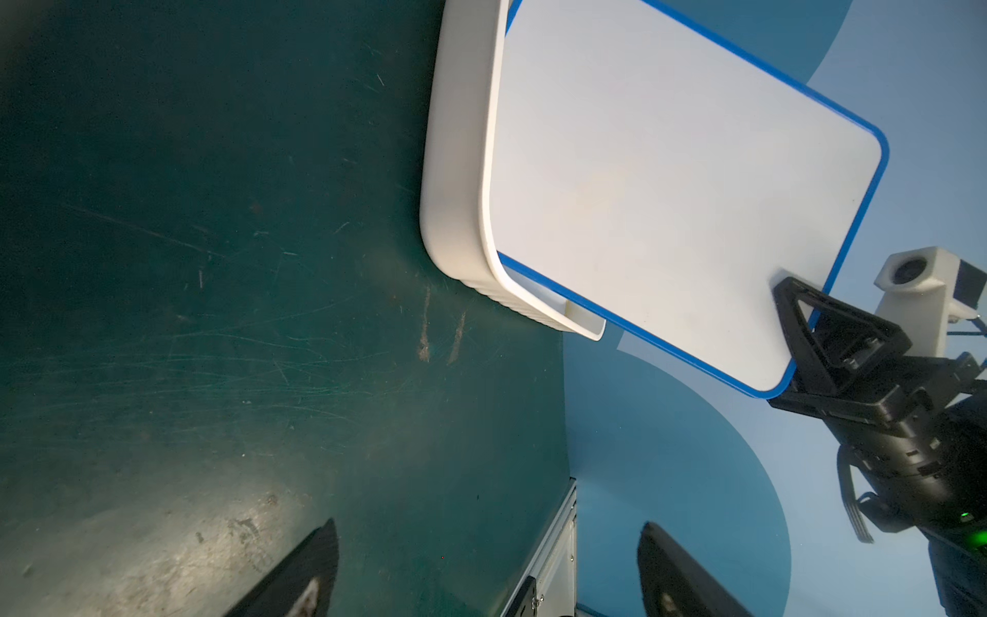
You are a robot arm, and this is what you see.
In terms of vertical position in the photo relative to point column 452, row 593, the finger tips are further up.
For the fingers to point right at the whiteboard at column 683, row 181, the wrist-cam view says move up.
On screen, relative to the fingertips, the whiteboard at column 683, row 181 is higher.
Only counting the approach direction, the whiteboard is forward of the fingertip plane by 21cm.
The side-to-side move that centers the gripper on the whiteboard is 14cm to the right.
